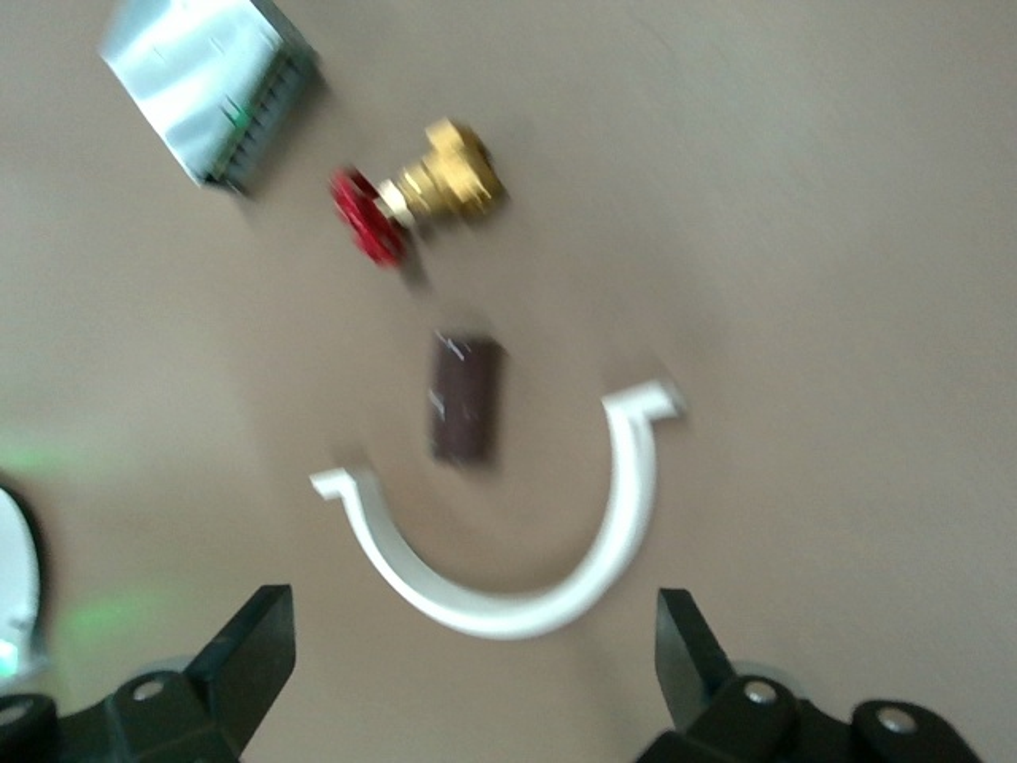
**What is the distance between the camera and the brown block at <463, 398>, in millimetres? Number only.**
289

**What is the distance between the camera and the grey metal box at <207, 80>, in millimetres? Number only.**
343

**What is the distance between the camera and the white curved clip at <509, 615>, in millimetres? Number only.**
283

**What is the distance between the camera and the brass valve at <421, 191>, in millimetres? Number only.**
294

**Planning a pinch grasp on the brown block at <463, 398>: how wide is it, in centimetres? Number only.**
3.5

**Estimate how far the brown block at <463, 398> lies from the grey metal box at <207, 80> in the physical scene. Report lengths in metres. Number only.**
0.237

